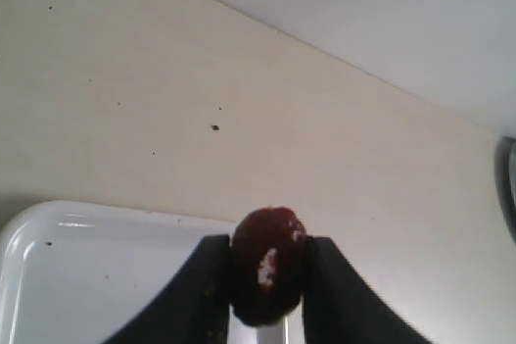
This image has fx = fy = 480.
How far off is the white tray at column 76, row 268 from whoever took this picture? Answer in mm. A rough figure will do.
About 254 millimetres from the camera.
Give the horizontal offset in the image from the fingertips to the white tray. Answer in mm. A rough figure will do.
I'd say 101 millimetres left.
